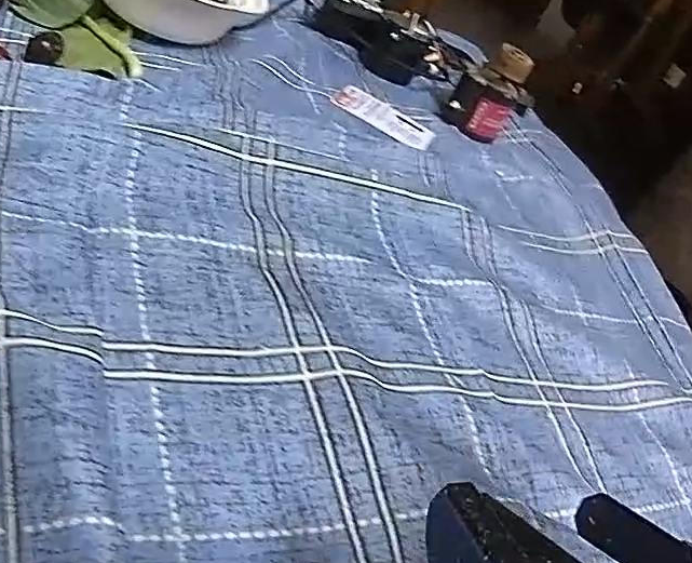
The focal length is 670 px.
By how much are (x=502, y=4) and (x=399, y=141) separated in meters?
4.73

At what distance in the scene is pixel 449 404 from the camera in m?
0.32

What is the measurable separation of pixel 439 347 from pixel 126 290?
6.68 inches

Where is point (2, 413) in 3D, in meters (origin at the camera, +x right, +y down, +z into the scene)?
(-0.121, 0.047, 0.210)

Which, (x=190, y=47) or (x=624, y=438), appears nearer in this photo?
(x=624, y=438)

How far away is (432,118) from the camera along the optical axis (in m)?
0.59

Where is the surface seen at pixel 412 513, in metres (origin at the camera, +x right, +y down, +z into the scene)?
(0.030, 0.094, 0.261)

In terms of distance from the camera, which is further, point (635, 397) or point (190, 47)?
point (190, 47)

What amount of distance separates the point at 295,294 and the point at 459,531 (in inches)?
9.25

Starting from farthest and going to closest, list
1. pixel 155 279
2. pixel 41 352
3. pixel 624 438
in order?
1. pixel 624 438
2. pixel 155 279
3. pixel 41 352

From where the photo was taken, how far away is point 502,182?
0.56m

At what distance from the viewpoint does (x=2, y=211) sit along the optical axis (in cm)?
27.9

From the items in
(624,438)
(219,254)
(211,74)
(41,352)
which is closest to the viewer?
(41,352)

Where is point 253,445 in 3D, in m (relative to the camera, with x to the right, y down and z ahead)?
(-0.036, 0.066, 0.259)

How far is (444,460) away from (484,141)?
0.39m

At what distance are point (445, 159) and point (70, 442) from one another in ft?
1.30

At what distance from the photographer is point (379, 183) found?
437 mm

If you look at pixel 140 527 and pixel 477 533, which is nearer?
pixel 477 533

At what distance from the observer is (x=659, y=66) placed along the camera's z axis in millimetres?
3280

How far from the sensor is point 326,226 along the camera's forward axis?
393 millimetres

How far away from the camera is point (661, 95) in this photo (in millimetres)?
3222

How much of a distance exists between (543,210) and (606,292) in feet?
0.31

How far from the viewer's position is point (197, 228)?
1.093 feet
